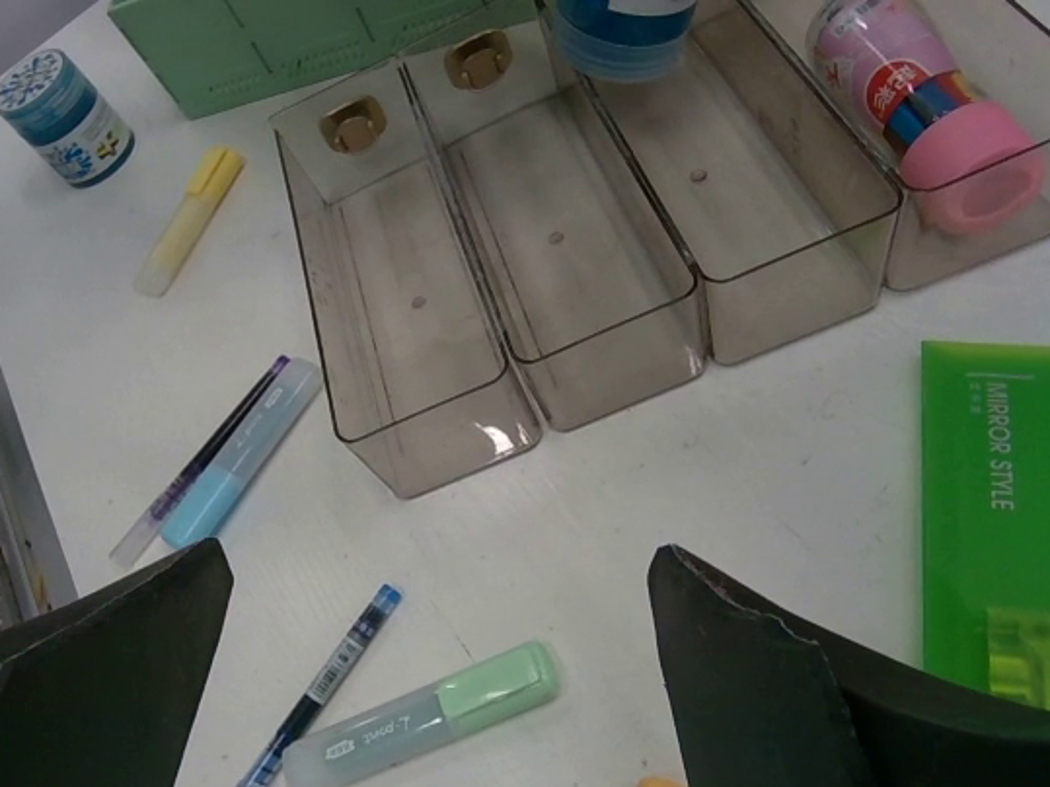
If a finger tracing straight across the picture must touch the small patterned can at (61, 113) before the green highlighter at (421, 723), does it start from the left or right?
left

If the image is read out row by row starting from the top, is the small patterned can at (61, 113) reached after the green highlighter at (421, 723)?
no

Dragging both straight at the camera, does the green highlighter at (421, 723) reach it before the small patterned can at (61, 113)?
yes

Cutting the photo along a vertical line between the small patterned can at (61, 113) and the blue pen at (299, 712), which half, right or left, would the blue pen at (299, 712) end up in?
right

Does `assert z(the small patterned can at (61, 113)) <= z(the green highlighter at (421, 723))` pass, with z the distance along the camera's optical axis?
no

